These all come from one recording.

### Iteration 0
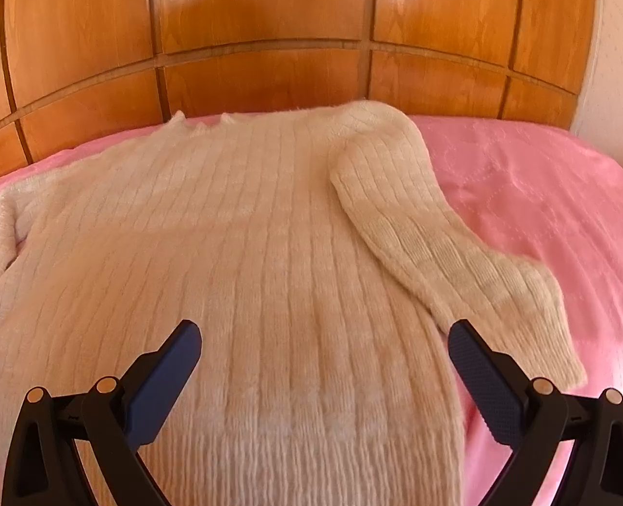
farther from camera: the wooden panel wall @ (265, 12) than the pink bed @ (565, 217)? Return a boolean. True
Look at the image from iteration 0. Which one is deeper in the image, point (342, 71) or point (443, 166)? Point (342, 71).

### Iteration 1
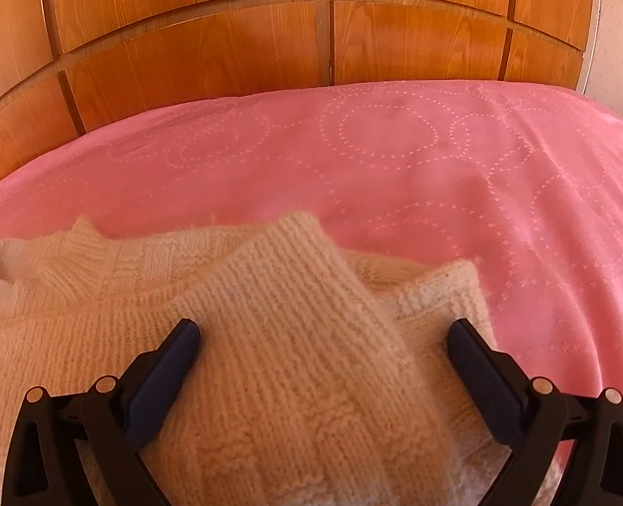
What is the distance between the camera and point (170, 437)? 3.0 in.

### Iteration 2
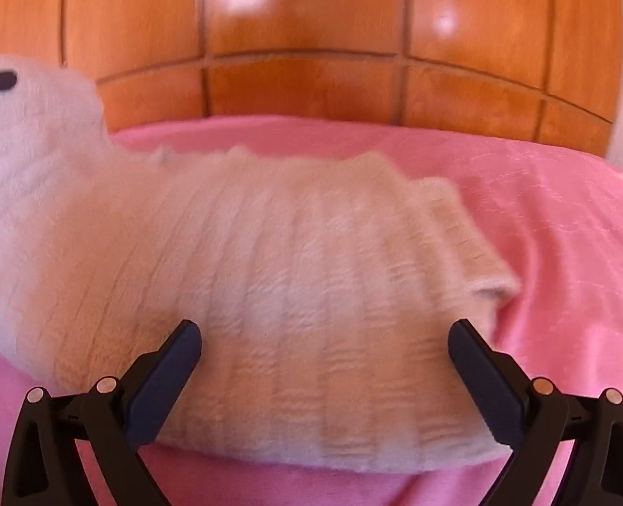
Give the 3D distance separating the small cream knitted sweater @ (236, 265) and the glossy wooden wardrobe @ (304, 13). 19.4 in.
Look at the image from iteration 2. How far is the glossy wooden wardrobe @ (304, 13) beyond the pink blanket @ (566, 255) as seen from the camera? 8.7 in.
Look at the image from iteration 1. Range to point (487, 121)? 10.5 in.

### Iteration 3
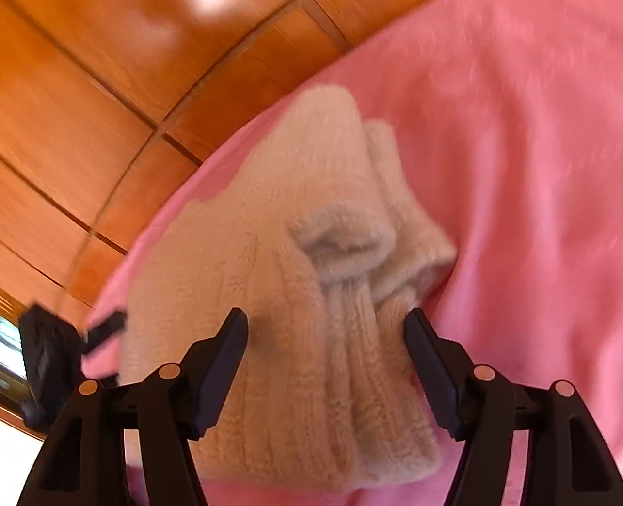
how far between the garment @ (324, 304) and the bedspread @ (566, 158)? 5.6 in.
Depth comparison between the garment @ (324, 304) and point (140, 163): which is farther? Point (140, 163).
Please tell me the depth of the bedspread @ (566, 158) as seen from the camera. 4.1 in.
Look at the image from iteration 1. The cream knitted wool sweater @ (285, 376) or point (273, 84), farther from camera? Point (273, 84).
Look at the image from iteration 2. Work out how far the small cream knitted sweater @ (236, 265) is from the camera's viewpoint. 5.7 in.
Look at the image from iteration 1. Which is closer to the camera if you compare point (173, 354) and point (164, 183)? Point (173, 354).
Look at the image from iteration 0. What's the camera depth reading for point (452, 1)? 14.7 in.
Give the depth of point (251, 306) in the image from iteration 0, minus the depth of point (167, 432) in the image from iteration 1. 4.8 in.
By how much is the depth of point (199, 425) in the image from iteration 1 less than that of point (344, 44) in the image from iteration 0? 13.8 in.
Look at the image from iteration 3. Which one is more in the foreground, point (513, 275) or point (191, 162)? Point (513, 275).
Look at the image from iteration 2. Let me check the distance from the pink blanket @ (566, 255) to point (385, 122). 17.6 in.
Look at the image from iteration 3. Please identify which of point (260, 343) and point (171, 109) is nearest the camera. Point (260, 343).
